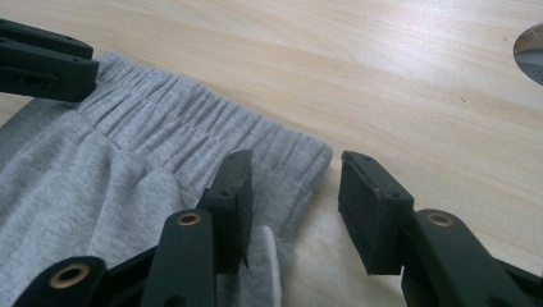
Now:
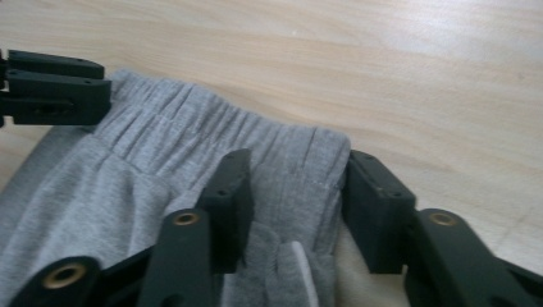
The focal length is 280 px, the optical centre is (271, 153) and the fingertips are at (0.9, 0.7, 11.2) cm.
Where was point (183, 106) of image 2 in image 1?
[169, 93]
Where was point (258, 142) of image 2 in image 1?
[234, 128]
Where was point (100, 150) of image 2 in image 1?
[83, 125]
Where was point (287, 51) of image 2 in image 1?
[270, 56]
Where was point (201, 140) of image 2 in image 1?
[181, 124]
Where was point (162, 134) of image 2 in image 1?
[145, 116]
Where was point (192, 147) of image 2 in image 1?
[171, 130]
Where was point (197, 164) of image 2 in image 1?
[173, 145]
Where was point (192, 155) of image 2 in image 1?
[171, 137]
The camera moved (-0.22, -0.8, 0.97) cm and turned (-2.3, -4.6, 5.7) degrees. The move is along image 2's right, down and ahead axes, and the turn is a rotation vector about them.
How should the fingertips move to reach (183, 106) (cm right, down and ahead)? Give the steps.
In image 1: (169, 93)
Lens distortion: small
With the camera's turn undone = (169, 93) rotated by (2.3, 4.6, -5.7) degrees = (187, 92)
Shift in y = 92 - 106 = -14 px
Pixels from centre = 92 - 153 = -61 px
Depth = (focal length * move down - pixels from centre * move ahead) / shift = (280 * (-0.8) - (-61) * 0.97) / (-14) = (-224 - (-59.17)) / (-14) = -164.83 / (-14) = 11.8 cm
Right of the camera = (x - centre x) * depth / focal length = (183 - 271) * 11.8 / 280 = -3.7 cm
Down from the camera = (y - centre y) * depth / focal length = (106 - 153) * 11.8 / 280 = -2.0 cm
Offset = (right, down, depth) - fingertips = (-3.7, -2.0, 11.8) - (0.9, 0.7, 11.2) = (-4.6, -2.7, 0.6) cm
Would the fingertips close on that exact spot? no
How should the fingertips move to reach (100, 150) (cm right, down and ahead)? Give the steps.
In image 1: (83, 125)
Lens distortion: small
With the camera's turn undone = (83, 125) rotated by (2.3, 4.6, -5.7) degrees = (111, 132)
Shift in y = 132 - 150 = -18 px
Pixels from centre = 132 - 153 = -21 px
Depth = (focal length * move down - pixels from centre * move ahead) / shift = (280 * (-0.8) - (-21) * 0.97) / (-18) = (-224 - (-20.37)) / (-18) = -203.63 / (-18) = 11.3 cm
Right of the camera = (x - centre x) * depth / focal length = (100 - 271) * 11.3 / 280 = -6.9 cm
Down from the camera = (y - centre y) * depth / focal length = (150 - 153) * 11.3 / 280 = -0.1 cm
Offset = (right, down, depth) - fingertips = (-6.9, -0.1, 11.3) - (0.9, 0.7, 11.2) = (-7.8, -0.8, 0.1) cm
Would the fingertips close on that exact spot? no
